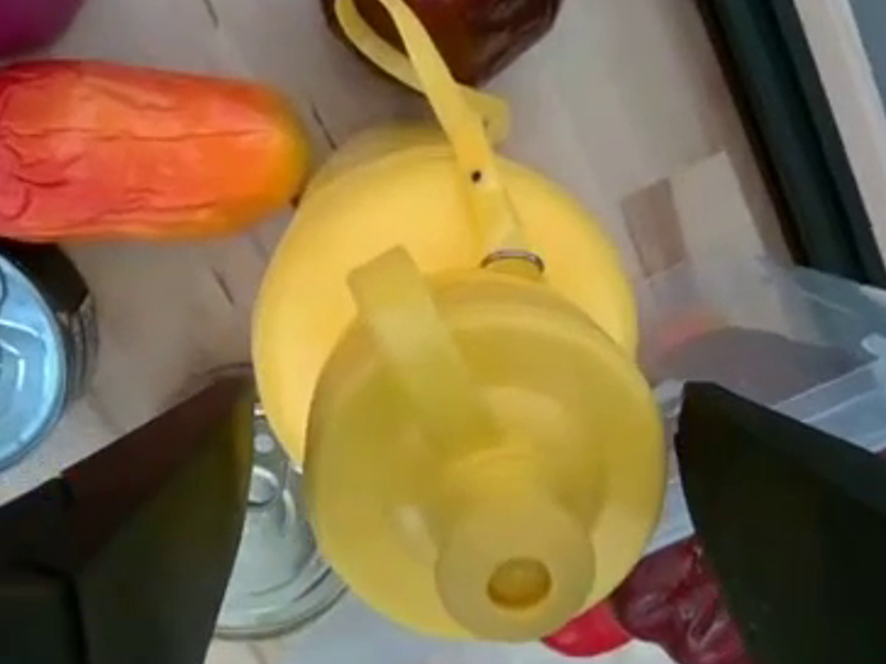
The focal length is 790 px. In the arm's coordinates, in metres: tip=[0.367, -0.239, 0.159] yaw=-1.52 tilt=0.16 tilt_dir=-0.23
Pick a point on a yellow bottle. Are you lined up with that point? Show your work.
Yellow bottle: at (457, 401)
Going straight down, the gripper lands at: (468, 412)
Error right in the picture ≈ -0.004 m
Error up in the picture ≈ 0.010 m
Picture right, in the arm's axes = (cos(yaw), sin(yaw)) = (cos(-1.52), sin(-1.52)) = (0.051, -0.999)
Picture up, in the arm's axes = (-sin(yaw), cos(yaw)) = (0.999, 0.051)
Move = error right · picture right + error up · picture up = -0.004 · (0.051, -0.999) + 0.010 · (0.999, 0.051) = (0.010, 0.005) m
Goal = tip + move = (0.367, -0.239) + (0.010, 0.005) = (0.377, -0.234) m
Length of the move = √(0.010² + 0.005²) = 0.011 m
Lined up (within 0.02 m)? 0.011 < 0.02, so yes
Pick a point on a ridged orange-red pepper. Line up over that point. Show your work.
Ridged orange-red pepper: at (67, 150)
Going straight down, the gripper lands at: (468, 412)
Error right in the picture ≈ -0.094 m
Error up in the picture ≈ 0.030 m
Picture right, in the arm's axes = (cos(yaw), sin(yaw)) = (cos(-1.52), sin(-1.52)) = (0.051, -0.999)
Picture up, in the arm's axes = (-sin(yaw), cos(yaw)) = (0.999, 0.051)
Move = error right · picture right + error up · picture up = -0.094 · (0.051, -0.999) + 0.030 · (0.999, 0.051) = (0.025, 0.095) m
Goal = tip + move = (0.367, -0.239) + (0.025, 0.095) = (0.392, -0.144) m
Length of the move = √(0.025² + 0.095²) = 0.098 m
Lined up already (within 0.02 m)? 0.098 ≥ 0.02, so no
